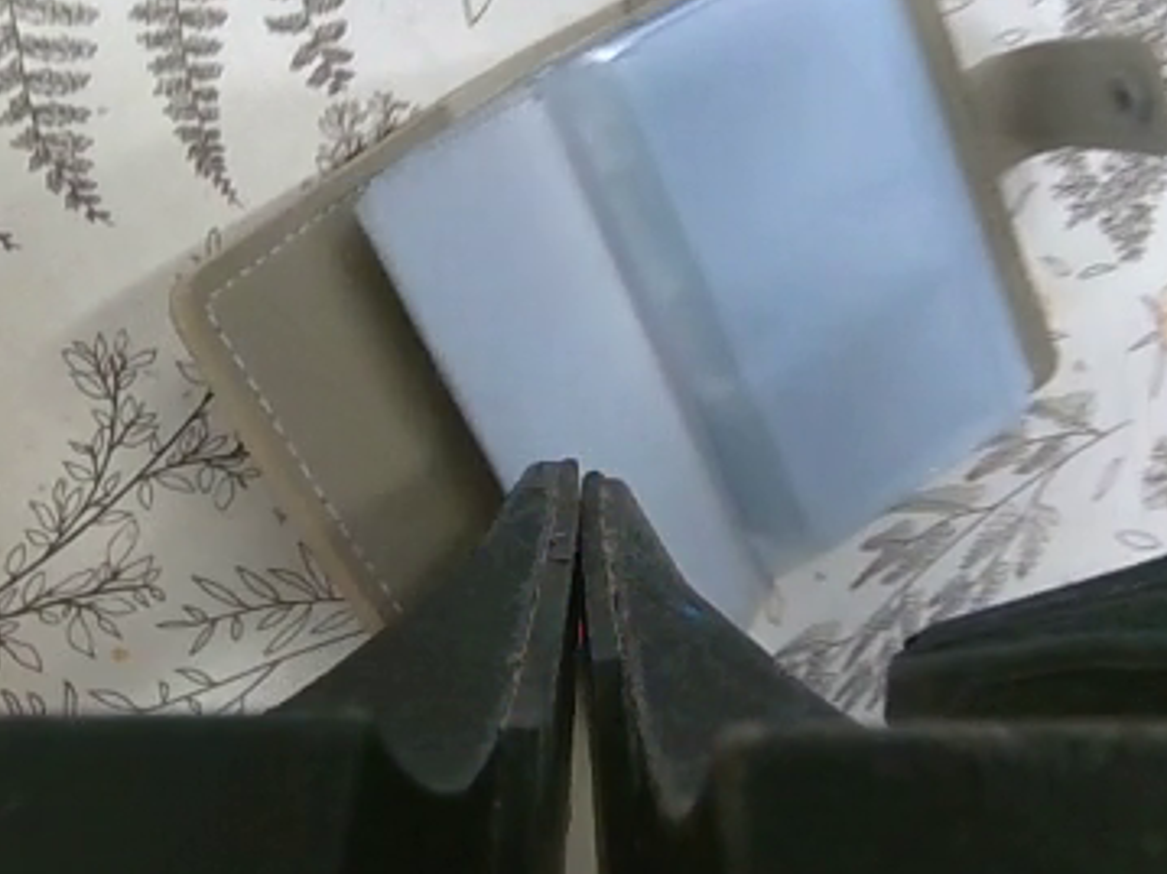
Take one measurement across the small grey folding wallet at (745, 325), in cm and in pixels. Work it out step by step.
Physical span ≈ 10.0 cm
Endpoints: (562, 33), (866, 517)
Span in pixels = √((866 − 562)² + (517 − 33)²) = 572 px
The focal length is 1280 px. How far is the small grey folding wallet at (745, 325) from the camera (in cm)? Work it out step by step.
Depth = focal length × physical span ÷ span in pixels = 1280 × 10.0 ÷ 572 = 22.4 cm
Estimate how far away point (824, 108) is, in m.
0.215
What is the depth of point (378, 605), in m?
0.148
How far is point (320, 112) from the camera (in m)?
0.187
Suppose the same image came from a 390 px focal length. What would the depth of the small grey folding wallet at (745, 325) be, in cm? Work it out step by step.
Depth = focal length × physical span ÷ span in pixels = 390 × 10.0 ÷ 572 = 6.8 cm
